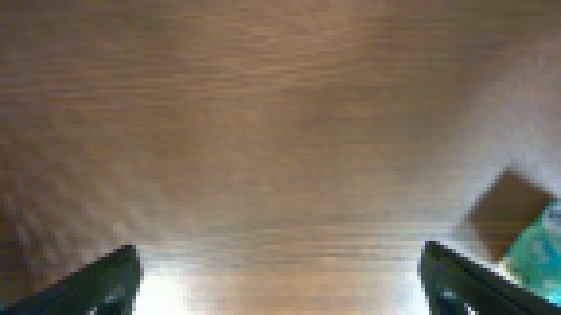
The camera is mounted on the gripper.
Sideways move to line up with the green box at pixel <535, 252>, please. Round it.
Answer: Right: 8 inches.
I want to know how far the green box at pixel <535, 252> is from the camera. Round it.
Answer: 9 inches.
